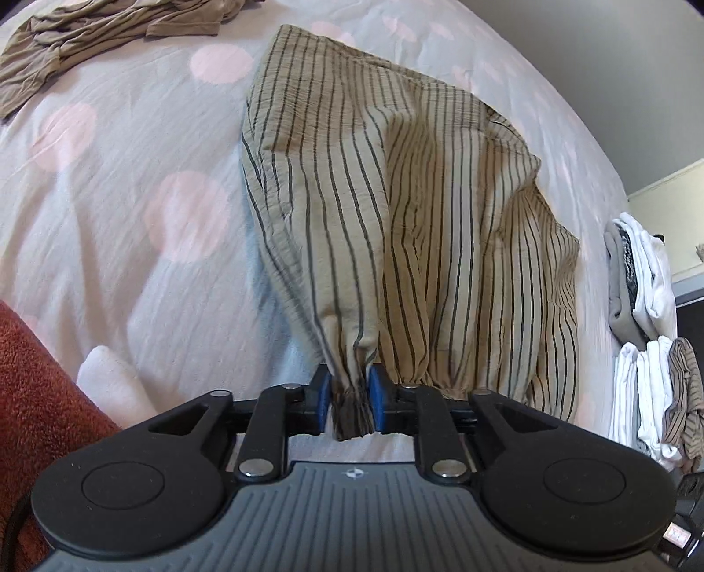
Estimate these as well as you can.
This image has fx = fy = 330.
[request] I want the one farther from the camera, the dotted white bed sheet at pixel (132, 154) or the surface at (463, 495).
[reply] The dotted white bed sheet at pixel (132, 154).
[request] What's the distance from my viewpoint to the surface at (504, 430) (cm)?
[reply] Approx. 6.9 centimetres.
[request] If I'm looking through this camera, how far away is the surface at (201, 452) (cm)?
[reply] Approx. 6.1 centimetres.
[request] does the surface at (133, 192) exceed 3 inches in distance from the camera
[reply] Yes.
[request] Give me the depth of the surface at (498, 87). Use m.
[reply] Approx. 0.565 metres.
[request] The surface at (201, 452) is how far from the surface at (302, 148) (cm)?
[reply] Approx. 22.3 centimetres.
